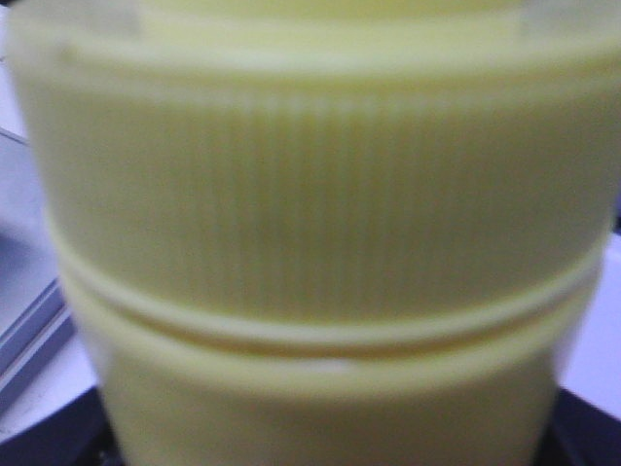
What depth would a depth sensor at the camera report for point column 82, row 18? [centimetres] 15.1 cm
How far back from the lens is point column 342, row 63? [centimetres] 11.8 cm
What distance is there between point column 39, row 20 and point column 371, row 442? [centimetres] 15.4 cm
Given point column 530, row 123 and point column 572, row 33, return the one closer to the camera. Point column 530, row 123
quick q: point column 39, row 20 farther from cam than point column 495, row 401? Yes
